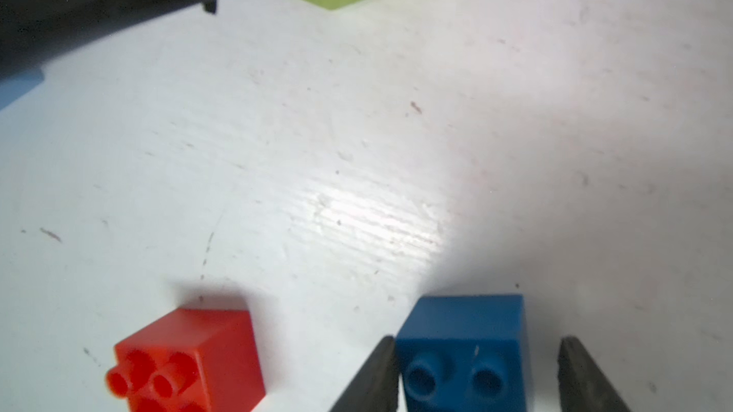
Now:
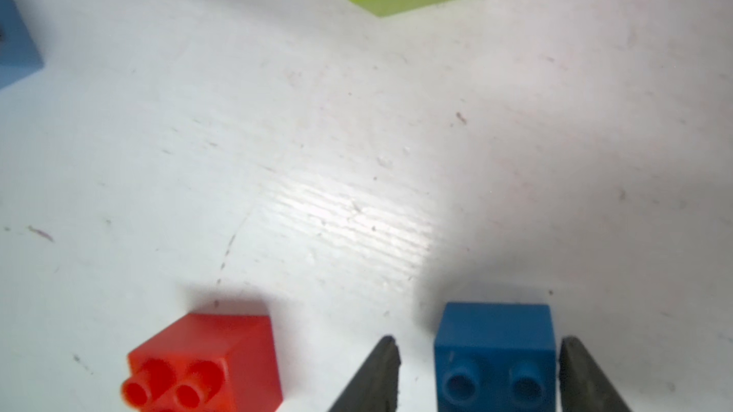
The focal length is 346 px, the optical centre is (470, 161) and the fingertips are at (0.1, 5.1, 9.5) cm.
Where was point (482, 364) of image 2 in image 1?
[444, 357]
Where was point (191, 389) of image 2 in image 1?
[165, 380]
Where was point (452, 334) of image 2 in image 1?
[413, 327]
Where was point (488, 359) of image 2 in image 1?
[449, 351]
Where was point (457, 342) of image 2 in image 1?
[419, 334]
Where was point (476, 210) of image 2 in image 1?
[436, 202]
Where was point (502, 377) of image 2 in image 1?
[464, 370]
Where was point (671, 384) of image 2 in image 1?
[652, 384]
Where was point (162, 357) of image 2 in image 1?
[143, 349]
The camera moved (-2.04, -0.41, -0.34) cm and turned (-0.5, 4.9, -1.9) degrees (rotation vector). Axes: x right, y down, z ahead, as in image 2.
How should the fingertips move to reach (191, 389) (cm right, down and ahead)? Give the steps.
Same point in image 1: (165, 380)
Lens distortion: small
With the camera's turn undone = (165, 380) rotated by (0.5, -4.9, 1.9) degrees = (102, 383)
Shift in x = 102 − 191 = -89 px
Pixels from centre = 102 − 470 = -368 px
Depth = (focal length × move right − pixels from centre × move ahead) / shift = (346 × (-2.04) − (-368) × (-0.34)) / (-89) = (-705.84 − 125.12) / (-89) = -830.96 / (-89) = 9.3 cm
Right of the camera ≈ -7.6 cm
Down from the camera ≈ 5.8 cm
From the fingertips = (right, down, depth) − fingertips = (-7.6, 5.8, 9.3) − (0.1, 5.1, 9.5) = (-7.7, 0.7, -0.2) cm
Would the fingertips close on that exact spot? no
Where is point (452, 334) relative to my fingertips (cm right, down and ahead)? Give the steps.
Same point in image 1: (413, 327)
Lens distortion: small
With the camera's turn undone = (413, 327) rotated by (0.5, -4.9, 1.9) degrees = (377, 324)
Shift in x = 377 − 452 = -75 px
Pixels from centre = 377 − 470 = -93 px
Depth = (focal length × move right − pixels from centre × move ahead) / shift = (346 × (-2.04) − (-93) × (-0.34)) / (-75) = (-705.84 − 31.62) / (-75) = -737.46 / (-75) = 9.8 cm
Right of the camera ≈ -0.5 cm
Down from the camera ≈ 4.6 cm
From the fingertips = (right, down, depth) − fingertips = (-0.5, 4.6, 9.8) − (0.1, 5.1, 9.5) = (-0.6, -0.5, 0.3) cm
Would the fingertips close on that exact spot? yes
